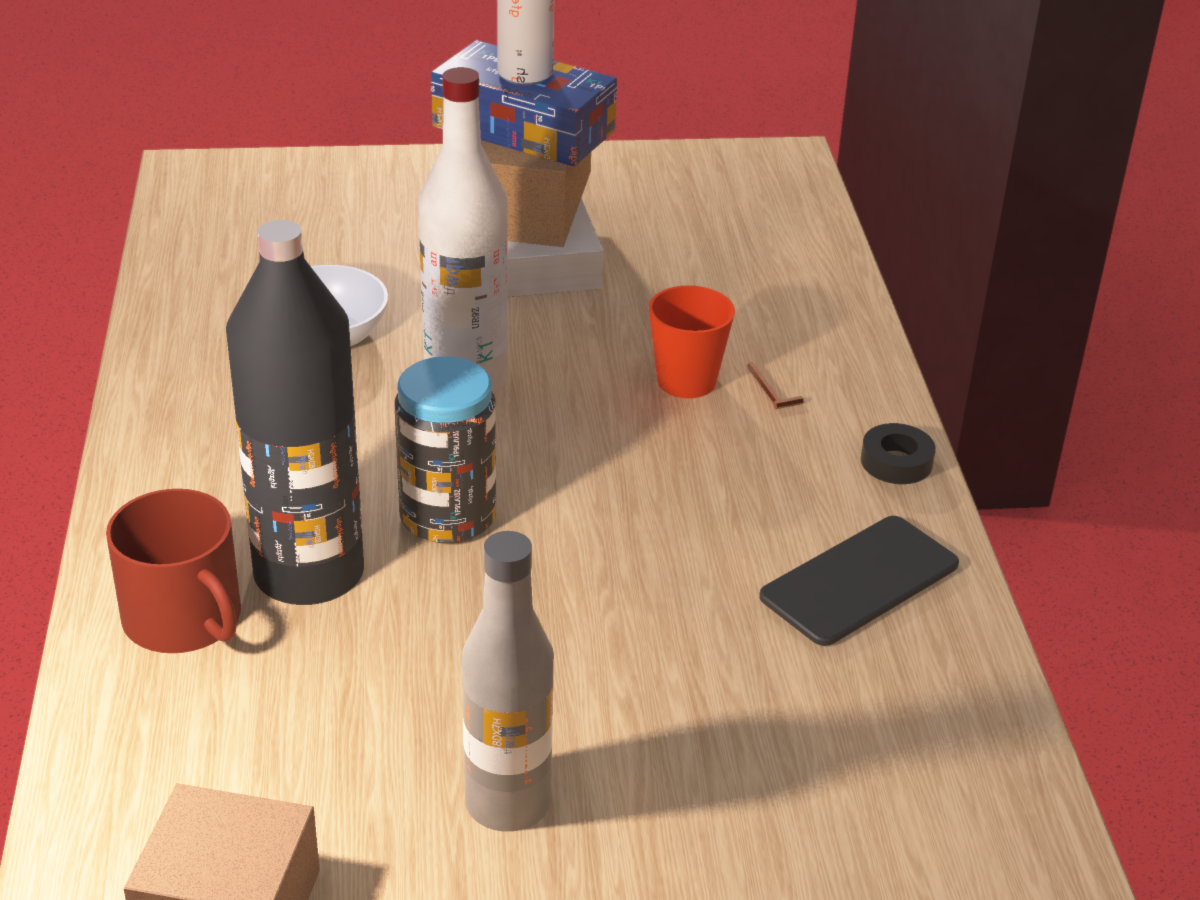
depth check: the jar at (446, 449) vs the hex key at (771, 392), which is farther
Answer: hex key
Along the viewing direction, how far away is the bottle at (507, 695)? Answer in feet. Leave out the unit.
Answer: 3.9
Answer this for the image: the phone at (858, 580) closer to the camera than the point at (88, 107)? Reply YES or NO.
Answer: YES
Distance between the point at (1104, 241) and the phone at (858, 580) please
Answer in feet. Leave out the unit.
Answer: 4.0
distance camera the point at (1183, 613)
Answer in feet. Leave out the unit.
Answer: 8.6
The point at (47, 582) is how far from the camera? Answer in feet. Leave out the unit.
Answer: 8.5
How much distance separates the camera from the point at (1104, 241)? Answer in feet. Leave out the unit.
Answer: 8.3
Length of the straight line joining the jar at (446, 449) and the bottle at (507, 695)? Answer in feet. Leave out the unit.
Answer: 1.0
